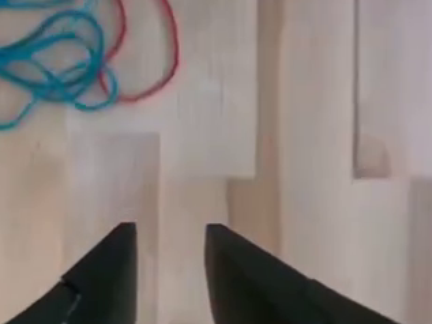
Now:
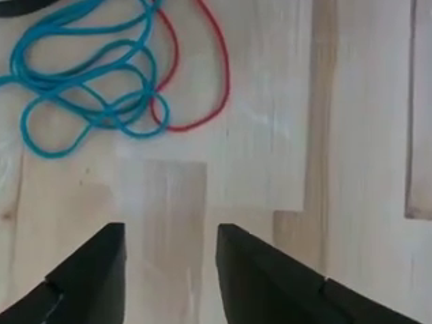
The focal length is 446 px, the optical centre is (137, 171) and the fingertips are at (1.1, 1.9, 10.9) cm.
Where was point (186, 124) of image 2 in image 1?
[137, 94]
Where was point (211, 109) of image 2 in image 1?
[161, 78]
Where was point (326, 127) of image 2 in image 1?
[275, 90]
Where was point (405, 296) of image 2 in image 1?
[354, 256]
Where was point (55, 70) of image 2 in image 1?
out of view
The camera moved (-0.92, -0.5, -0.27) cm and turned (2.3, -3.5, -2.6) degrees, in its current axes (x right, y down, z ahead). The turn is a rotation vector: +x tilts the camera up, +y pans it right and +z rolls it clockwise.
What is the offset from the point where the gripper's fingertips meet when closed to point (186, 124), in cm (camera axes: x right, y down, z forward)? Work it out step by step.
In image 1: (137, 94)
Lens distortion: small
Without the rotation = (137, 94) rotated by (-2.3, 3.5, 2.6) degrees = (167, 113)
Shift in x = 167 - 186 = -19 px
Pixels from centre = 167 - 137 = 30 px
Depth = (focal length * move right - pixels from centre * move ahead) / shift = (446 * (-0.92) - 30 * (-0.27)) / (-19) = (-410.32 - (-8.1)) / (-19) = -402.22 / (-19) = 21.2 cm
Right of the camera = (x - centre x) * depth / focal length = (186 - 137) * 21.2 / 446 = 2.3 cm
Down from the camera = (y - centre y) * depth / focal length = (124 - 171) * 21.2 / 446 = -2.2 cm
From the fingertips = (right, down, depth) - fingertips = (2.3, -2.2, 21.2) - (1.1, 1.9, 10.9) = (1.2, -4.1, 10.3) cm
Between the fingers? no
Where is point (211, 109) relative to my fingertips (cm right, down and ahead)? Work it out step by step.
In image 1: (161, 78)
Lens distortion: small
Without the rotation = (161, 78) rotated by (-2.3, 3.5, 2.6) degrees = (192, 98)
Shift in x = 192 - 211 = -19 px
Pixels from centre = 192 - 137 = 55 px
Depth = (focal length * move right - pixels from centre * move ahead) / shift = (446 * (-0.92) - 55 * (-0.27)) / (-19) = (-410.32 - (-14.85)) / (-19) = -395.47 / (-19) = 20.8 cm
Right of the camera = (x - centre x) * depth / focal length = (211 - 137) * 20.8 / 446 = 3.5 cm
Down from the camera = (y - centre y) * depth / focal length = (109 - 171) * 20.8 / 446 = -2.9 cm
From the fingertips = (right, down, depth) - fingertips = (3.5, -2.9, 20.8) - (1.1, 1.9, 10.9) = (2.4, -4.8, 9.9) cm
Between the fingers? no
